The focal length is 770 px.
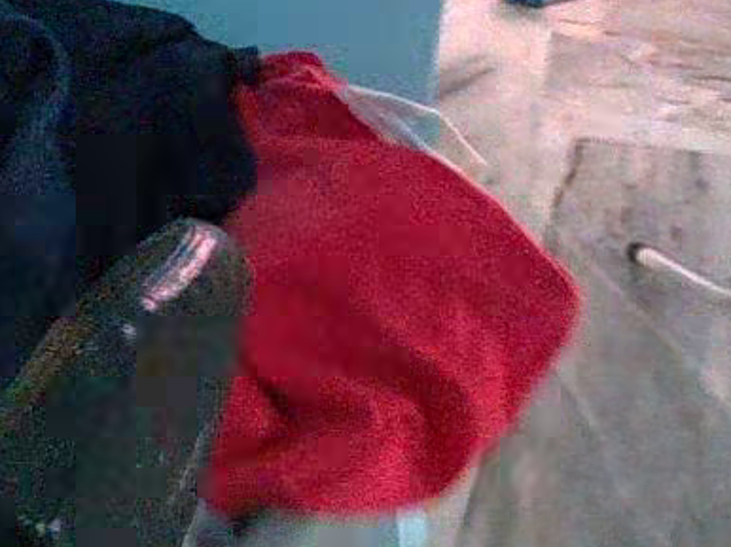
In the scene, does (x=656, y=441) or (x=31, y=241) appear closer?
(x=31, y=241)

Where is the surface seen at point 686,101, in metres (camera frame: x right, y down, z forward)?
(0.563, -0.301, 1.279)

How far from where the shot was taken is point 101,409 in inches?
2.62

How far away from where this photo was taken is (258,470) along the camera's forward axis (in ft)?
0.622

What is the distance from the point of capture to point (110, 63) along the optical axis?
1.005 feet

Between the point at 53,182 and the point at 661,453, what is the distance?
800 mm

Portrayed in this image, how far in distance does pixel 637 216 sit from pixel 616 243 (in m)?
0.067

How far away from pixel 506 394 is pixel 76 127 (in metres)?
0.162

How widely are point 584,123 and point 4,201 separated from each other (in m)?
1.161

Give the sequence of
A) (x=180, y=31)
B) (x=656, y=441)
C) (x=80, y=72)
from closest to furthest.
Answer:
(x=80, y=72) < (x=180, y=31) < (x=656, y=441)

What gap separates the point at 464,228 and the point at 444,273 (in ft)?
0.053

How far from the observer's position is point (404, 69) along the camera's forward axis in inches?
15.62

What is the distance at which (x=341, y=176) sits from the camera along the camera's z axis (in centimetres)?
24.1

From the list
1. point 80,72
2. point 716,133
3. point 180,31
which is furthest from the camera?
point 716,133

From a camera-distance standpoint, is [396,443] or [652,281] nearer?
[396,443]

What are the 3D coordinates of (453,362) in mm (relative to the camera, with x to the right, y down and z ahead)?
(24, 24, 206)

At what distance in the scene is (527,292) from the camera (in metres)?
0.219

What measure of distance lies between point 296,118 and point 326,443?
128 millimetres

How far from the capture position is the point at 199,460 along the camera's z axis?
0.089m

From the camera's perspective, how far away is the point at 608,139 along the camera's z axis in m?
1.223

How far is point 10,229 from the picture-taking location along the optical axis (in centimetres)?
21.1

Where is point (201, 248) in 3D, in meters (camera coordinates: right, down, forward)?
(-0.019, -0.003, 0.092)

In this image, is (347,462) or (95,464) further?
(347,462)
